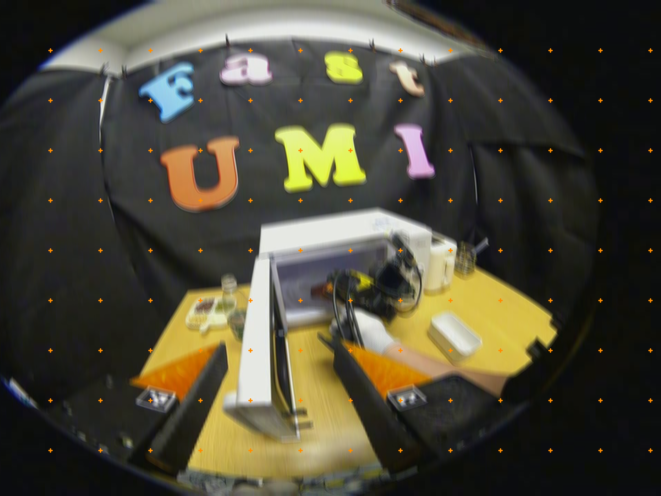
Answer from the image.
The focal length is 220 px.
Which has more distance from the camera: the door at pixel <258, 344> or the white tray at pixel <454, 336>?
white tray
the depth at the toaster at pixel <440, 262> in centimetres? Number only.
58.0
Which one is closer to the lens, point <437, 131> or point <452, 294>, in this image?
point <452, 294>
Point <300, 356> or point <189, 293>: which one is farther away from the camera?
point <189, 293>
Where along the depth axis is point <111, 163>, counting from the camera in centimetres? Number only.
45.3
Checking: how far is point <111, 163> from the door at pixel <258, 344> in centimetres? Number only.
92.2
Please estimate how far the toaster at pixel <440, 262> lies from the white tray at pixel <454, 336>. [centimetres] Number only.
24.1
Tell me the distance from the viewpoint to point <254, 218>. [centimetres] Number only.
76.8
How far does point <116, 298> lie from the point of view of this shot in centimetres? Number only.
48.1
